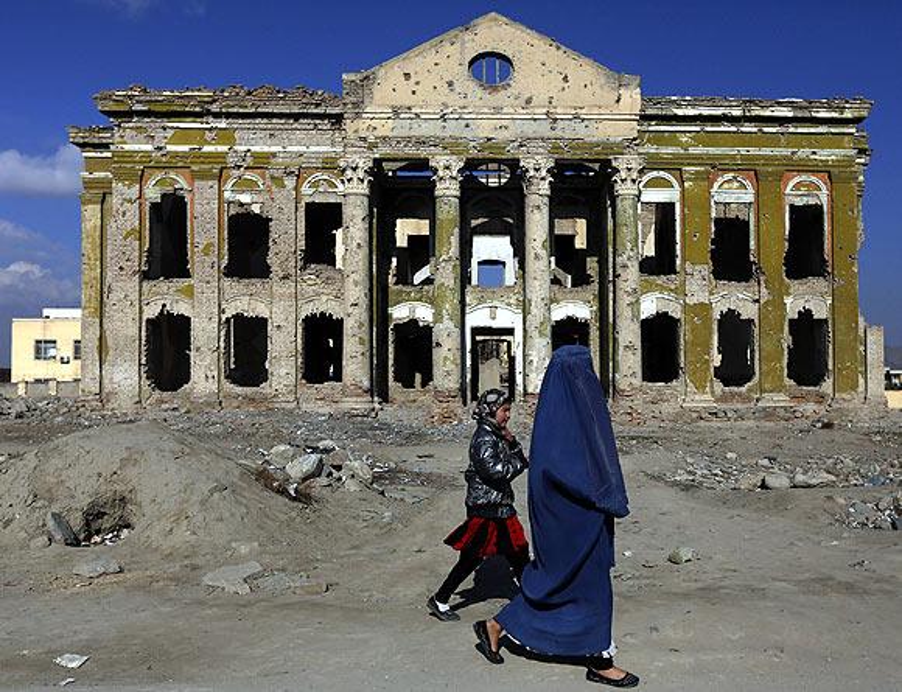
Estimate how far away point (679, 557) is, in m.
8.109
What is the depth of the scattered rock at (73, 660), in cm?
543.8
